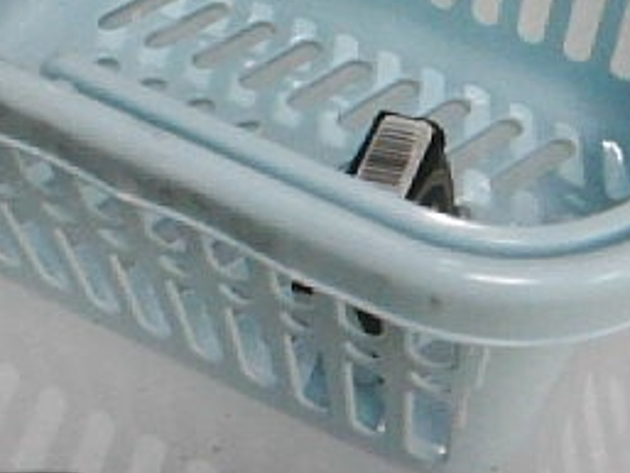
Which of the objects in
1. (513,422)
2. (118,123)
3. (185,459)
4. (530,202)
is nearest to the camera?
(118,123)

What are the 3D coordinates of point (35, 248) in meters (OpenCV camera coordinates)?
(-0.088, 0.004, 0.386)

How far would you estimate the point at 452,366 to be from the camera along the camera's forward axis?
0.986 feet

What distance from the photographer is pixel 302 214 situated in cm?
22.8

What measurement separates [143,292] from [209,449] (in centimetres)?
5.6

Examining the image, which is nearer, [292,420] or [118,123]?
[118,123]

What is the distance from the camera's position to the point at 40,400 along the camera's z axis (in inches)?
16.22

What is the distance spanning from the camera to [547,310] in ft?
0.729

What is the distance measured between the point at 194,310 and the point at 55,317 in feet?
0.254

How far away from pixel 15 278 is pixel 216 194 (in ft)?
0.701

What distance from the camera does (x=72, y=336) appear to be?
425 mm

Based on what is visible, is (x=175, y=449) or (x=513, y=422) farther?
(x=175, y=449)

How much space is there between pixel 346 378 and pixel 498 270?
0.129 meters

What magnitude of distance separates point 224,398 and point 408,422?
0.272ft

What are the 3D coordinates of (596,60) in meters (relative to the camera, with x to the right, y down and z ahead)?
(0.104, -0.065, 0.442)

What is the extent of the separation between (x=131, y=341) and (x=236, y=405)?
45 millimetres

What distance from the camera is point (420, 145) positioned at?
38.3 centimetres

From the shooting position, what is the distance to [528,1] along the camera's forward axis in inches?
17.71

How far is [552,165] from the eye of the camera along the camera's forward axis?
1.479 feet

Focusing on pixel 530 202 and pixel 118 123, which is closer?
pixel 118 123

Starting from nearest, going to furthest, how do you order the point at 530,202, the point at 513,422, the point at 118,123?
the point at 118,123, the point at 513,422, the point at 530,202

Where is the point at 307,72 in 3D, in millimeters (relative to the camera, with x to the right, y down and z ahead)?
(-3, -65, 478)

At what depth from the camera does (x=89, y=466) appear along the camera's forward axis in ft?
1.310
